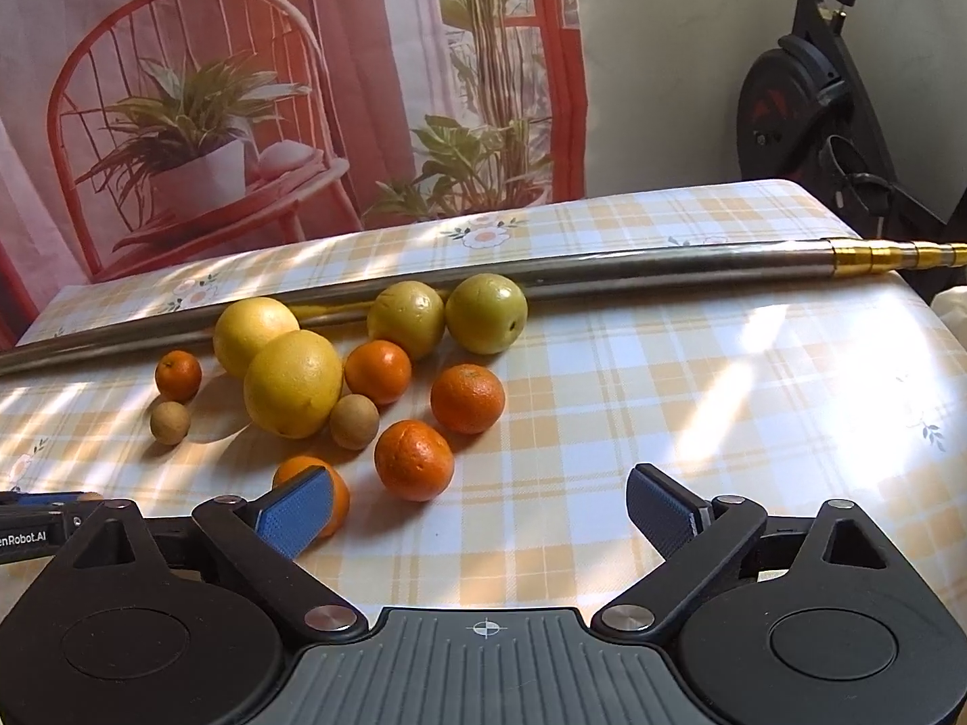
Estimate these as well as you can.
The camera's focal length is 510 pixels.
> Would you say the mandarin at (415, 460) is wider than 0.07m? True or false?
false
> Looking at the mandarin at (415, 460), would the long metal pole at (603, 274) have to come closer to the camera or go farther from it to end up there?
closer
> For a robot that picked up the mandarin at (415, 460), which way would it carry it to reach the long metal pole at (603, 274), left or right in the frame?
right
